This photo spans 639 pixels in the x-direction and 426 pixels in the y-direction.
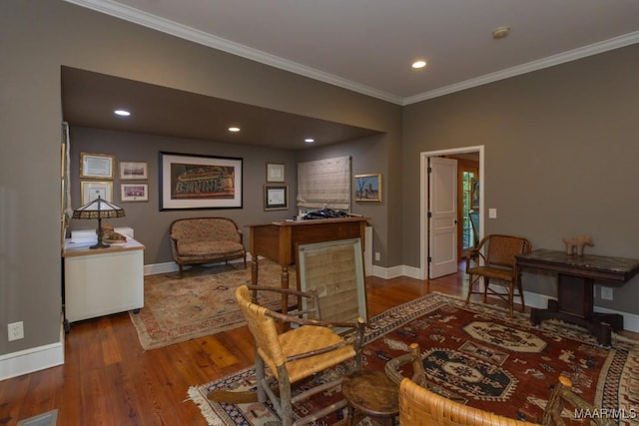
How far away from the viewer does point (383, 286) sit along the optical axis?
461cm

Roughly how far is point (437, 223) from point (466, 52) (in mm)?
2612

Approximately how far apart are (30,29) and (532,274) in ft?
17.8

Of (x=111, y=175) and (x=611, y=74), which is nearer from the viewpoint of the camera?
(x=611, y=74)

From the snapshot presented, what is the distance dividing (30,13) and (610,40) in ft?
17.0

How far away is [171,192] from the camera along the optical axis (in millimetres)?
5582

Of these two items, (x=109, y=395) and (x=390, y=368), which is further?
(x=109, y=395)

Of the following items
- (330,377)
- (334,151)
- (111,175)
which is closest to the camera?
(330,377)

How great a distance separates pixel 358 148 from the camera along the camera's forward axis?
549 cm

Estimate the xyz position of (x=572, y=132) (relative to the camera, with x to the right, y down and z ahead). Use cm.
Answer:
(285, -91, 348)

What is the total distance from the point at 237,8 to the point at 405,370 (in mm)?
3250

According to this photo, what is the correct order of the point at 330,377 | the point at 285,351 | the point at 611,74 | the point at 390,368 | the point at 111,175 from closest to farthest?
the point at 390,368 < the point at 285,351 < the point at 330,377 < the point at 611,74 < the point at 111,175

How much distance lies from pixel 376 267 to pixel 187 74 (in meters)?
3.91

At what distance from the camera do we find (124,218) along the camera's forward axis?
17.0 ft

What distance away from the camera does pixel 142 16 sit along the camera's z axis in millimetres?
2652

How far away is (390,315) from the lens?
11.4 ft

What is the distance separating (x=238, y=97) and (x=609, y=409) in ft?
12.7

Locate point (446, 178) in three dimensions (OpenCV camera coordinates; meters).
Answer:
(2.14, -0.59, 5.20)

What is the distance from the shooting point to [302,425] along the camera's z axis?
1591 mm

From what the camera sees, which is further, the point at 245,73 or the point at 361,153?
the point at 361,153

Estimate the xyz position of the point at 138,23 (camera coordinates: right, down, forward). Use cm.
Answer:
(-157, -165, 268)

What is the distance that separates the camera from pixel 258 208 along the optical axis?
21.8 ft

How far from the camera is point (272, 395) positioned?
5.65 ft
